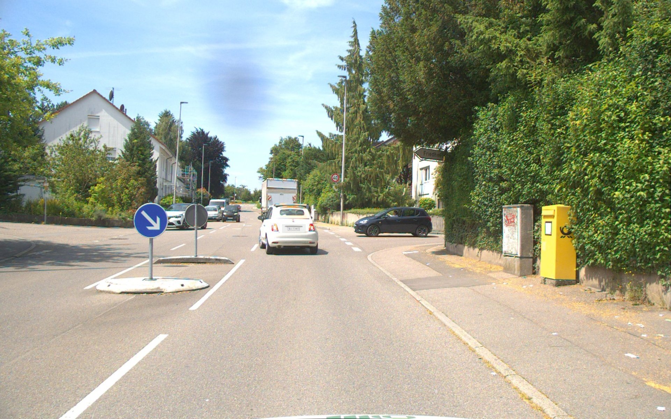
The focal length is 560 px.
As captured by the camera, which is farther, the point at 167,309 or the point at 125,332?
the point at 167,309

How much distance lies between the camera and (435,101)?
44.2 feet

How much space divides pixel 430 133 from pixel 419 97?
9.31 ft

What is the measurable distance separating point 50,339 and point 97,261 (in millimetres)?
9122

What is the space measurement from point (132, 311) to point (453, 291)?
16.8ft

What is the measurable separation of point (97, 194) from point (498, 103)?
27737 millimetres

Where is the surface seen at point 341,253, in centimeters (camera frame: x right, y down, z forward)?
(3, 146, 1817)

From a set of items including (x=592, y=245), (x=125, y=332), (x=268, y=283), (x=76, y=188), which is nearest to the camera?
(x=125, y=332)

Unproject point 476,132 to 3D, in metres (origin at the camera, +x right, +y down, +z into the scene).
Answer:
(3.13, -1.63, 13.04)

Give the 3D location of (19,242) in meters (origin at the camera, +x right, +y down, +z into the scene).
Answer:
(-11.15, 1.21, 19.56)

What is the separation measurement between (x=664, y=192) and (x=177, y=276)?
362 inches

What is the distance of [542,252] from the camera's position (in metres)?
10.5

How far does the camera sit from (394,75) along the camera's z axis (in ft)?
48.5

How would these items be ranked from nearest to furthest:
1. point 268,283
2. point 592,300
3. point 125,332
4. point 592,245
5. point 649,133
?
point 125,332 < point 649,133 < point 592,300 < point 592,245 < point 268,283

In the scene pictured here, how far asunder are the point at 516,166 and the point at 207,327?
23.4 feet

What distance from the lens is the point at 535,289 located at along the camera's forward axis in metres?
9.37

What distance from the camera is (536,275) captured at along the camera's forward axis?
10.9 metres

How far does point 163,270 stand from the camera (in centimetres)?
1302

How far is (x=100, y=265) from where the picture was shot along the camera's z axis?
14.0m

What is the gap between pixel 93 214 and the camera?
32.2 m

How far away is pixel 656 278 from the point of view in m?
7.78

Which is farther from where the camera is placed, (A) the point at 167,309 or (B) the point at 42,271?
(B) the point at 42,271

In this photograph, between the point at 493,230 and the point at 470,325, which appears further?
the point at 493,230
